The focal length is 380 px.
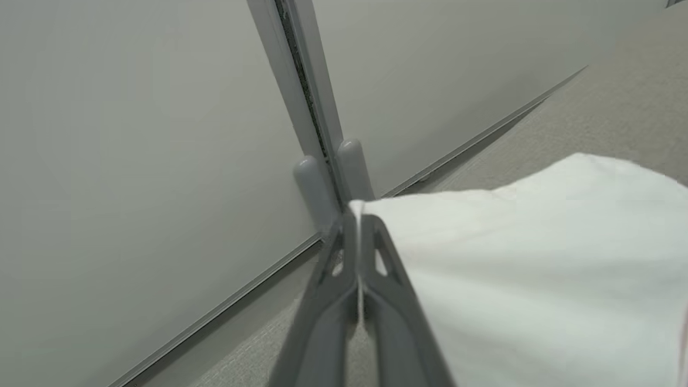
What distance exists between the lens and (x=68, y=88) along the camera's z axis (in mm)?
303

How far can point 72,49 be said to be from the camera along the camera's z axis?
296 mm

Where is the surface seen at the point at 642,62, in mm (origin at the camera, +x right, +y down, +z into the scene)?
(307, -136, 363)

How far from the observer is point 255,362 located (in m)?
0.236

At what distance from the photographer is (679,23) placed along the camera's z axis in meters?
0.396

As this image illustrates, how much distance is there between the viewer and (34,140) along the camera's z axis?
31.4 cm

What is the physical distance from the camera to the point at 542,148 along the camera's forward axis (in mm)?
304

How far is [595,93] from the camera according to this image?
0.342 meters

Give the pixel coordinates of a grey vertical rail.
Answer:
(294, 49)

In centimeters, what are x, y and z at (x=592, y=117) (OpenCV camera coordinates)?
(22.1, -6.8, 32.0)

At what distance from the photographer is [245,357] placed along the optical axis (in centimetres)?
24.0
